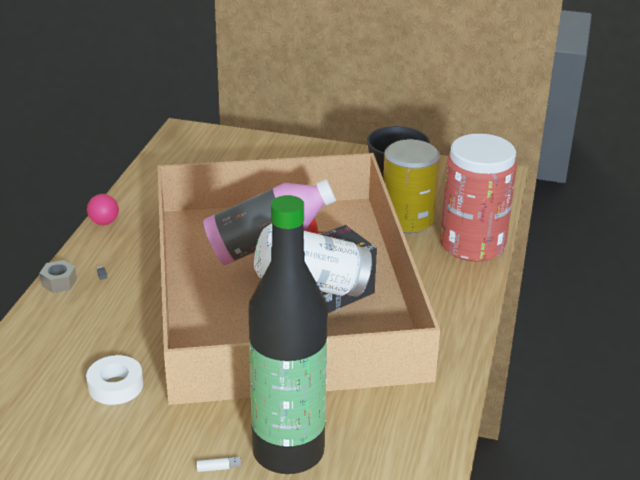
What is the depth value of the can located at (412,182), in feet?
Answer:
Around 4.6 ft.
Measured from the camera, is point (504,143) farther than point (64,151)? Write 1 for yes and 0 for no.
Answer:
0
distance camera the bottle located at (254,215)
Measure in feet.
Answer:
Depth: 4.2 ft.
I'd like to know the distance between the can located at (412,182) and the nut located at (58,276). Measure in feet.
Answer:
My estimate is 1.6 ft.
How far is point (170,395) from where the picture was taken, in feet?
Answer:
Roughly 3.8 ft from the viewpoint.
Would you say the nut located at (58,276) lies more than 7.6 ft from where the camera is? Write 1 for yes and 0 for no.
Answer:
0
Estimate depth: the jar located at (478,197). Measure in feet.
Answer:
I'd estimate 4.4 ft.
